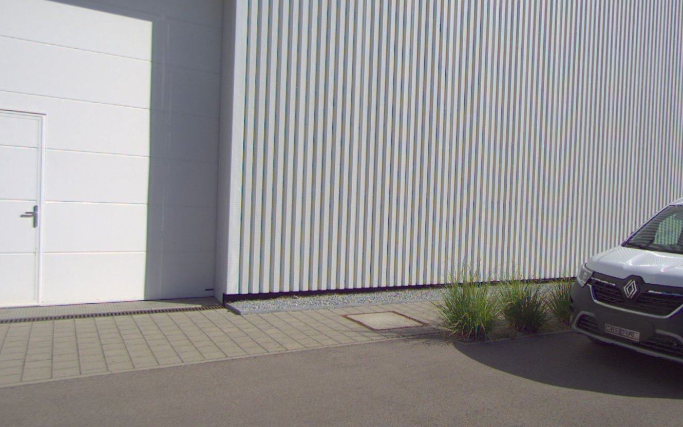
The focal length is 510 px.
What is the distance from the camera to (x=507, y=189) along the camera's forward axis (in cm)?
928

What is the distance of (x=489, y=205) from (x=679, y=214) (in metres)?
3.58

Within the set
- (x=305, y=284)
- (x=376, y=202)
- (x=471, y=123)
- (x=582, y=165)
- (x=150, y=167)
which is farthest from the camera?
(x=582, y=165)

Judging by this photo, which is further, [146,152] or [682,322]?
[146,152]

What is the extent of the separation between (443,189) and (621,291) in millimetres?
4146

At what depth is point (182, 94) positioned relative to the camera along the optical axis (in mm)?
7095

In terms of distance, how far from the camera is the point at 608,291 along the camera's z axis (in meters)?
4.85

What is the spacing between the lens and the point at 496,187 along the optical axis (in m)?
9.14

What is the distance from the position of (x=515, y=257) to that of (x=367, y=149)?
12.4 feet

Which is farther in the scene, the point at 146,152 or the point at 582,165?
the point at 582,165

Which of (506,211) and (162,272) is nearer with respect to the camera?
(162,272)

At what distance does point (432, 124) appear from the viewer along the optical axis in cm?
839

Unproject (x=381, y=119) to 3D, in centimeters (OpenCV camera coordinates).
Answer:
(64, -141, 791)

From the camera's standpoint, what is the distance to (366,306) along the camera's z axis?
6.96m

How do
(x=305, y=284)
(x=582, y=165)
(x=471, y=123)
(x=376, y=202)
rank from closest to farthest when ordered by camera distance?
(x=305, y=284)
(x=376, y=202)
(x=471, y=123)
(x=582, y=165)

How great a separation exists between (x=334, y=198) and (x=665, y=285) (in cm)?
440

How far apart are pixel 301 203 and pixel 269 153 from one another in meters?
0.82

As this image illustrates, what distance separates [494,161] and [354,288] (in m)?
3.47

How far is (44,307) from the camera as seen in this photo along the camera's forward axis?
6317 millimetres

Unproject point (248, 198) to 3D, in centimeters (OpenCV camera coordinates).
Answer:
(-126, -19, 690)

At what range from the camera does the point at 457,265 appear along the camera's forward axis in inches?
343

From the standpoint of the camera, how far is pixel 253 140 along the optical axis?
6889 mm

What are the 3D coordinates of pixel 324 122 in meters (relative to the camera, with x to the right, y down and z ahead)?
(-0.25, -1.27, 7.36)
